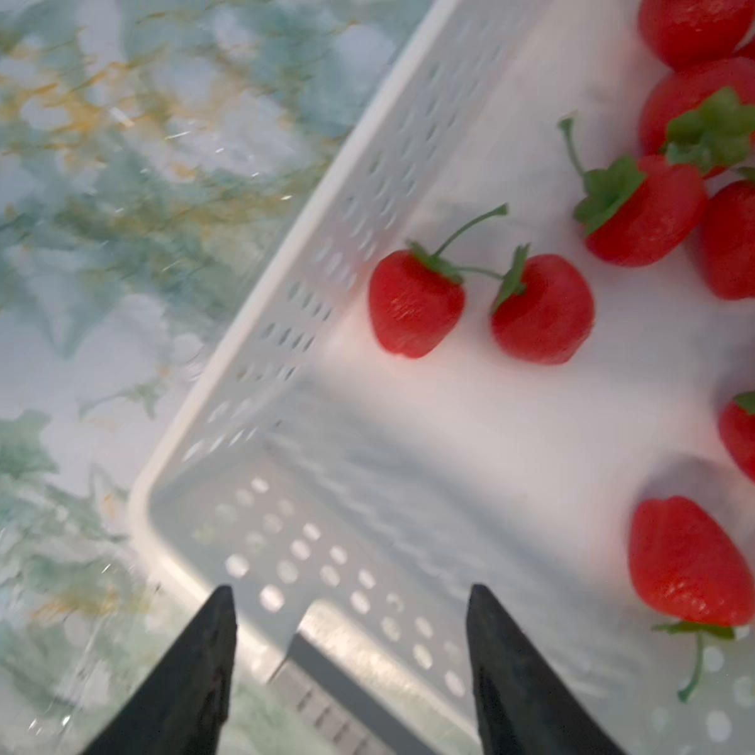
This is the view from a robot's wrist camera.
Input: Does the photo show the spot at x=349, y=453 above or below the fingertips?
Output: above
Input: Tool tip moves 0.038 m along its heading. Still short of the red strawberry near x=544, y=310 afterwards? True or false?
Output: true
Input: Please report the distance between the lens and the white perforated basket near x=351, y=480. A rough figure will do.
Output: 0.20 m
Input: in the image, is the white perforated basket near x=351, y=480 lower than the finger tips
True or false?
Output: false
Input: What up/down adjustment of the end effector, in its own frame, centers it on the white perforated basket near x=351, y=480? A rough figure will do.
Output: down: 0.05 m
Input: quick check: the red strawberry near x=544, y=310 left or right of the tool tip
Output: right
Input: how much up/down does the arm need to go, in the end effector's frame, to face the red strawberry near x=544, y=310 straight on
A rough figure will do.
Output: up: 0.03 m
